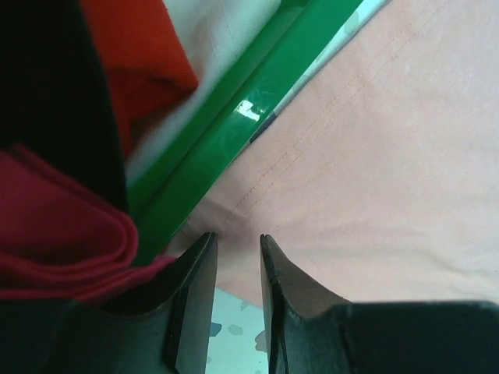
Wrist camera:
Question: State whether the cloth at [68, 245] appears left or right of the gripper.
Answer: Left, no doubt.

